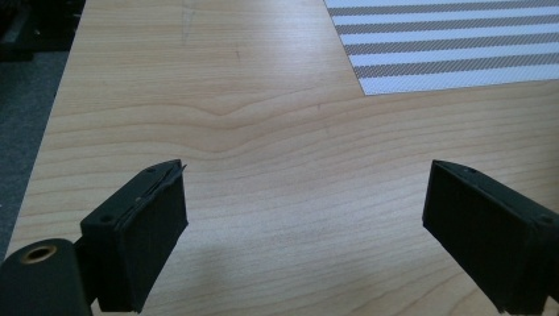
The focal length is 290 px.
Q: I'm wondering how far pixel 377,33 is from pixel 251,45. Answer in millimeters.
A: About 94 millimeters
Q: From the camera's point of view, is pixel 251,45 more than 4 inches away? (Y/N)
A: Y
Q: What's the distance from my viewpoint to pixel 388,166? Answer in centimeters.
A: About 15.0 centimeters
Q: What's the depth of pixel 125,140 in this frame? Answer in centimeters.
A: About 14.9 centimeters
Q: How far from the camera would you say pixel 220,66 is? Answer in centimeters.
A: About 18.1 centimeters
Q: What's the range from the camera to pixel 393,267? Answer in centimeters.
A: About 12.3 centimeters
